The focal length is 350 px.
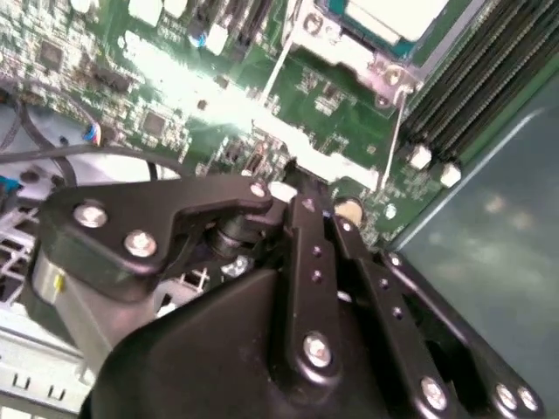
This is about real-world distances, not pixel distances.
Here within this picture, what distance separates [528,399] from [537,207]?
12.0 centimetres

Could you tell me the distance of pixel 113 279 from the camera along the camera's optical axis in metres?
0.069

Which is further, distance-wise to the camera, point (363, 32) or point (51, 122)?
point (51, 122)

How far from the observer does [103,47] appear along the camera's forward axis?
173mm

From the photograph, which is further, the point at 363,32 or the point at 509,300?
the point at 509,300

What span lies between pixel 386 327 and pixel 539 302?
0.604ft

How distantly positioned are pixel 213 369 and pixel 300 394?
0.053ft

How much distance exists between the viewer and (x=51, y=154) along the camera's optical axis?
0.608 ft

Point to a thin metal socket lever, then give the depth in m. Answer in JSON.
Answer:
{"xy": [395, 131], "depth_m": 0.178}

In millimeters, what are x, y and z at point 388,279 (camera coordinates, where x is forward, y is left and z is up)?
(101, -32, -21)

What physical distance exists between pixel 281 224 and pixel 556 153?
136 mm

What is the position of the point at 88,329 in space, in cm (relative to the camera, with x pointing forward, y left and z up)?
(6.8, 3.8, -2.4)

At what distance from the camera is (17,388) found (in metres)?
0.189

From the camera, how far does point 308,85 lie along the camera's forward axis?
0.178 metres

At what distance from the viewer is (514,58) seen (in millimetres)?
165

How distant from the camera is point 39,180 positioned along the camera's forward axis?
23.0cm

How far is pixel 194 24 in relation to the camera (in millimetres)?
149

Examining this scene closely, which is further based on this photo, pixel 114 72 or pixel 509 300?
pixel 509 300
